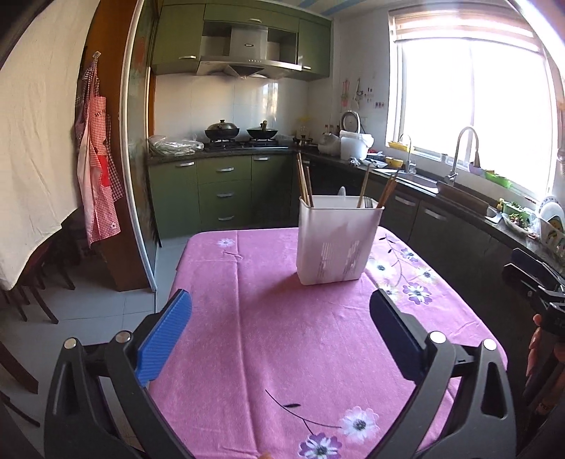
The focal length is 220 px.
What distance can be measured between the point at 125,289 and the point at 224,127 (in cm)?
154.2

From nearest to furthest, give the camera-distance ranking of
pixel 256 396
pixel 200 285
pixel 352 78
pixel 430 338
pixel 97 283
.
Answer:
pixel 430 338 → pixel 256 396 → pixel 200 285 → pixel 97 283 → pixel 352 78

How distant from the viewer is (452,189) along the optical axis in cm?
76.0

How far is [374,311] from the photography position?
3.98 inches

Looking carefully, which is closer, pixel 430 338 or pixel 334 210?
pixel 430 338

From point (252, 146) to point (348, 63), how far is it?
135.5 centimetres

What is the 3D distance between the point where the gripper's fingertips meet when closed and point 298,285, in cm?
28.5

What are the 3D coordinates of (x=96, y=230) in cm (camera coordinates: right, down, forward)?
(-97.0, -0.8, 84.2)

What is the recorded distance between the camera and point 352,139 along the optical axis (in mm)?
1388

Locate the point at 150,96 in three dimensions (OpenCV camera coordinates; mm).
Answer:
(-1211, -1269, 1468)

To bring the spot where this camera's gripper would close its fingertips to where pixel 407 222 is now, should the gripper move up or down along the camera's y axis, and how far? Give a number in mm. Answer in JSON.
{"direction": "up", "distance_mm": 84}

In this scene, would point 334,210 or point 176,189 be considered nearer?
point 334,210

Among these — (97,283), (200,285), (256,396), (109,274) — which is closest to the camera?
(256,396)

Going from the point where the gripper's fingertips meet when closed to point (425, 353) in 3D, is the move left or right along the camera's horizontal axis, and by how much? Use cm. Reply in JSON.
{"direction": "right", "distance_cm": 5.4}

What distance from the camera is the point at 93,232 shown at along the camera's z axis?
834mm

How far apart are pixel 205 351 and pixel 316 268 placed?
0.24 metres

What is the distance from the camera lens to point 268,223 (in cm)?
216.7

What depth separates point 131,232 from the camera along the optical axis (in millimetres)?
1054

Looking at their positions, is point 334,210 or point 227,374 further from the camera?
point 334,210

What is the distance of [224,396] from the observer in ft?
0.67

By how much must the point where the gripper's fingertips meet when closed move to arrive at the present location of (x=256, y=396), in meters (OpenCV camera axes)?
(-0.029, 0.166, 0.078)

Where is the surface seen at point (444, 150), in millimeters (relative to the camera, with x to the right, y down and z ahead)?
(1241, -617, 1210)

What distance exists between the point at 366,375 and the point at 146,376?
282 mm

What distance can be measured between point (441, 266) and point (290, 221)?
5.245 feet

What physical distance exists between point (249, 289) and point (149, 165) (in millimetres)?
1564

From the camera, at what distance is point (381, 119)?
61.20 inches

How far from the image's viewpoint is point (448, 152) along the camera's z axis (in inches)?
46.24
